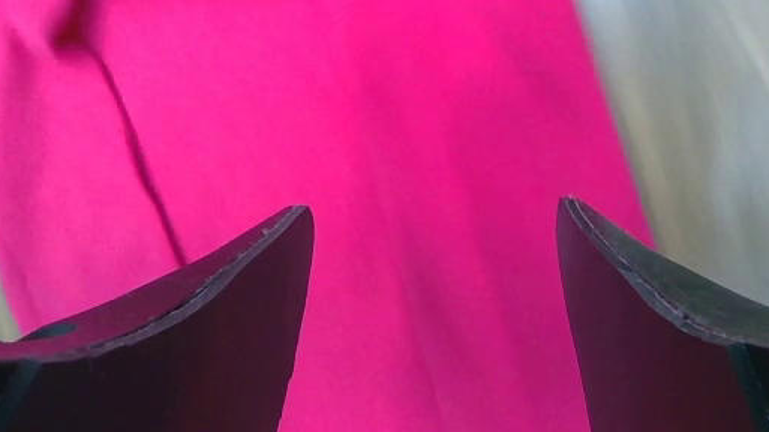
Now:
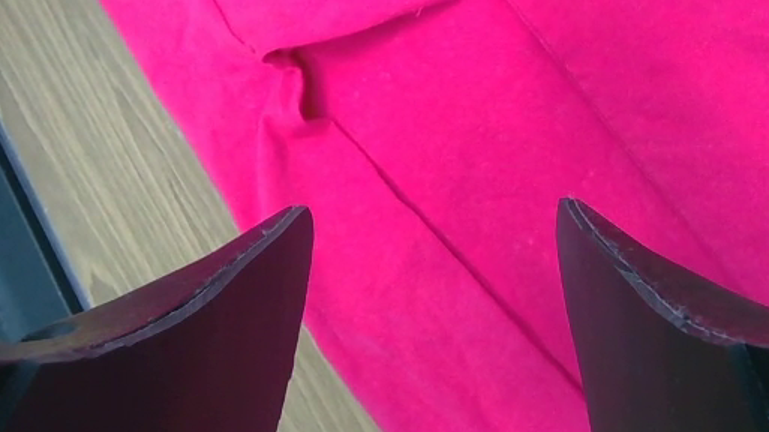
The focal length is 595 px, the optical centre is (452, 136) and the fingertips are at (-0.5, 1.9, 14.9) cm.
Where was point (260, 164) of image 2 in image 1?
out of view
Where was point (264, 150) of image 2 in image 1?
[2, 65]
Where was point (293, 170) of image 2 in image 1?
[34, 101]
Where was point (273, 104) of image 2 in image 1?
[24, 17]
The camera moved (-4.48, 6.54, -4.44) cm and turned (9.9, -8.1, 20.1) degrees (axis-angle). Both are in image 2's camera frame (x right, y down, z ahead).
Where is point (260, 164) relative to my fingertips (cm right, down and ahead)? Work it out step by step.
Same point in image 1: out of view, so can't triangulate
Depth by eye ≈ 31.1 cm
Right of the camera = (x - centre x) * depth / focal length = (260 - 452) * 31.1 / 595 = -10.0 cm
Down from the camera = (y - centre y) * depth / focal length = (164 - 136) * 31.1 / 595 = 1.5 cm
From the fingertips = (right, down, depth) - fingertips = (-10.0, 1.5, 31.1) - (-0.5, 1.9, 14.9) = (-9.5, -0.4, 16.2) cm
If I closed now, would that point be between the fingertips? no
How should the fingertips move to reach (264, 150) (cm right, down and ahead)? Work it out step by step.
Same point in image 1: (2, 65)
Lens distortion: small
With the camera's turn undone = (2, 65) rotated by (-9.9, 8.1, -20.1) degrees = (135, 301)
Disparity in y = 301 - 150 = 151 px
Pixels from centre = 301 - 136 = 165 px
Depth = (focal length * move down - pixels from centre * move ahead) / disparity = (595 * 6.54 - 165 * (-4.44)) / 151 = (3891.3 - (-732.6)) / 151 = 4623.9 / 151 = 30.6 cm
Right of the camera = (x - centre x) * depth / focal length = (264 - 452) * 30.6 / 595 = -9.7 cm
Down from the camera = (y - centre y) * depth / focal length = (150 - 136) * 30.6 / 595 = 0.7 cm
From the fingertips = (right, down, depth) - fingertips = (-9.7, 0.7, 30.6) - (-0.5, 1.9, 14.9) = (-9.2, -1.2, 15.7) cm
If I closed now, would that point be between the fingertips? no
